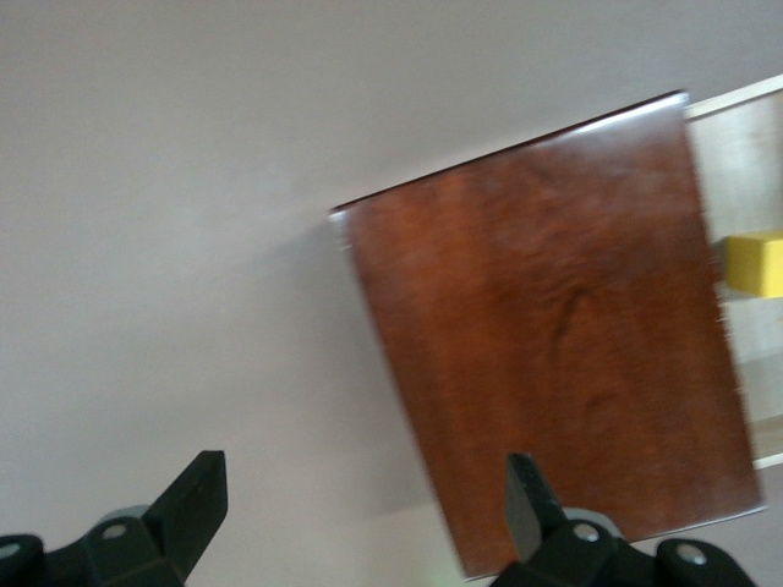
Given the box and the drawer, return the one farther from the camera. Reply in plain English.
the drawer

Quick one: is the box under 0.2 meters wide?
no

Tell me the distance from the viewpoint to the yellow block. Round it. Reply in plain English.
Somewhere near 0.51 meters.

